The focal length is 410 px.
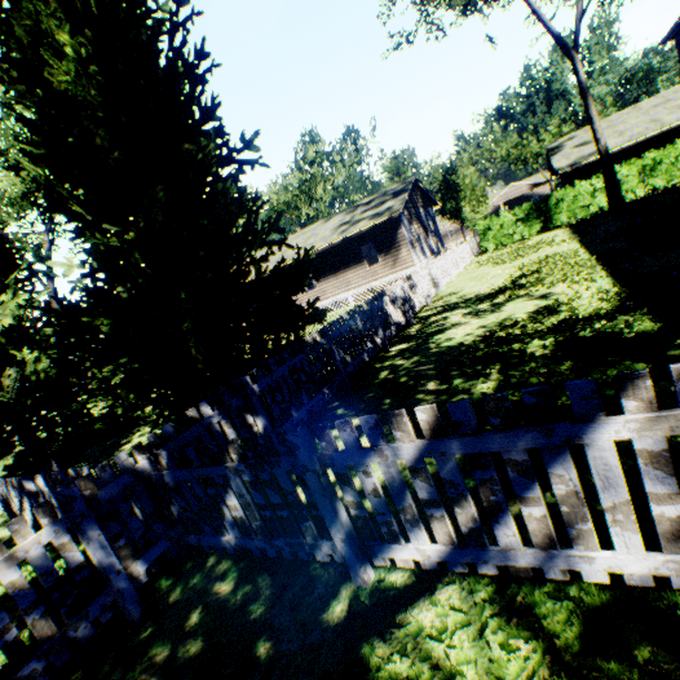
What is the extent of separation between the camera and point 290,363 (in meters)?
7.00

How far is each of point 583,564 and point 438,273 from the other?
16070 mm

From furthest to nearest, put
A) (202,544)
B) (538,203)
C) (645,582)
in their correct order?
(538,203), (202,544), (645,582)

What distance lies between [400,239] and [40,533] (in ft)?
81.8

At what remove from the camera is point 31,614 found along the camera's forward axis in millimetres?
3208

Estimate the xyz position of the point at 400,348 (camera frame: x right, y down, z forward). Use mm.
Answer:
(1534, 224, 10516)

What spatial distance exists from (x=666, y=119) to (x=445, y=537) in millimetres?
32211

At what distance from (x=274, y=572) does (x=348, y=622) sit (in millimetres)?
1107

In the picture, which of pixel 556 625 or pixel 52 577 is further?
pixel 52 577

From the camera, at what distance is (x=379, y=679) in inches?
92.1

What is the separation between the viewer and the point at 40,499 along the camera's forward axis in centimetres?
688

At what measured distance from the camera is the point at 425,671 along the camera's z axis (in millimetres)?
2260

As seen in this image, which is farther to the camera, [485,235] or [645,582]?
[485,235]

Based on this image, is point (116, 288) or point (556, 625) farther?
point (116, 288)

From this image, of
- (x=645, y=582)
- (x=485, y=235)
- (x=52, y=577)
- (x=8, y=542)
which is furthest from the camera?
(x=485, y=235)

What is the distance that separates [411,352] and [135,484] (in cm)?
675

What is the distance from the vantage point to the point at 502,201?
70488 millimetres

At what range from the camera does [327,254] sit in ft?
93.4

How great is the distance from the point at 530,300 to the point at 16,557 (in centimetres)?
1024

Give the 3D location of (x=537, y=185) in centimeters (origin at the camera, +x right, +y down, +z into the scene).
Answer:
(3176, -2476, 6781)

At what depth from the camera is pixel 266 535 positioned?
372 cm

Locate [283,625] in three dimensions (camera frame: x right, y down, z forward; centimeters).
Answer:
(-43, 219, 308)

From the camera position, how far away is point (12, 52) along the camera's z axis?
21.7 ft
